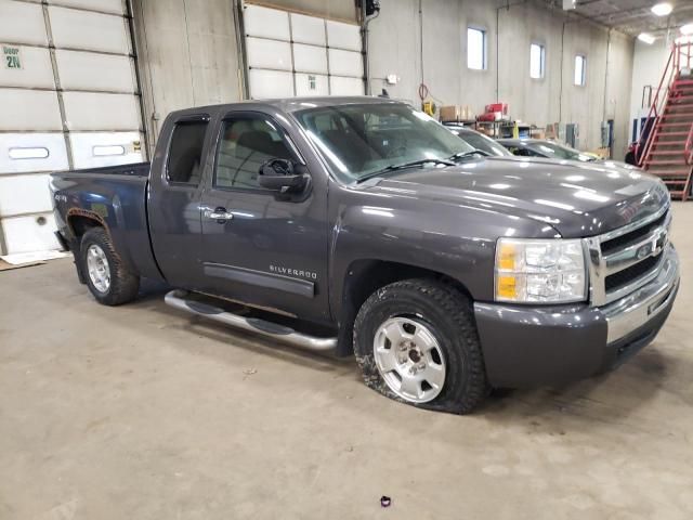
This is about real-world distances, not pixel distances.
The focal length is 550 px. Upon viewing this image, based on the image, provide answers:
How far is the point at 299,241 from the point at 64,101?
723 cm

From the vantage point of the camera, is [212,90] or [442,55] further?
[442,55]

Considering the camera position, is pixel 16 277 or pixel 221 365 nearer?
pixel 221 365

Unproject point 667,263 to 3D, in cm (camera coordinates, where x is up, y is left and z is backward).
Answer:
(-2, -179, -305)

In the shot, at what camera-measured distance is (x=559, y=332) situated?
2.36 m

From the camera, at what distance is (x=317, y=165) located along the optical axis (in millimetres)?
3090

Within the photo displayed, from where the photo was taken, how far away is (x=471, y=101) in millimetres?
16297

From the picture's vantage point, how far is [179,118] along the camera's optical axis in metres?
4.02

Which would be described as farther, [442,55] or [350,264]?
[442,55]

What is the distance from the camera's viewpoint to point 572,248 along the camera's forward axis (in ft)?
7.72

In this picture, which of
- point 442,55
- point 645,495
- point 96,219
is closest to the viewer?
point 645,495

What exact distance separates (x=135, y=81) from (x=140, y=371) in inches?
280

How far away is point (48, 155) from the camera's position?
8500 millimetres

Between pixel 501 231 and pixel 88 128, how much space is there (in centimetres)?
834

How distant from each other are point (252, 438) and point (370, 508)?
816mm

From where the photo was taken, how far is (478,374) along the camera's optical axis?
266 centimetres

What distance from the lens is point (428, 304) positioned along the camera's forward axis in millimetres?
2701

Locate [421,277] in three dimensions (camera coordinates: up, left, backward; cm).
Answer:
(-9, -39, -286)

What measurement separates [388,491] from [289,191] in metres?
1.68

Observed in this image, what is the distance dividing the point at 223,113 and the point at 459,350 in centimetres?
225

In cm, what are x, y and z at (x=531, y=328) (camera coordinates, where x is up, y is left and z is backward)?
(-30, -81, -239)

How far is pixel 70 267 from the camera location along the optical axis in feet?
24.1

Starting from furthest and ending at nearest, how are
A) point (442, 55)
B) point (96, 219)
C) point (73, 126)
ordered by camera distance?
point (442, 55), point (73, 126), point (96, 219)
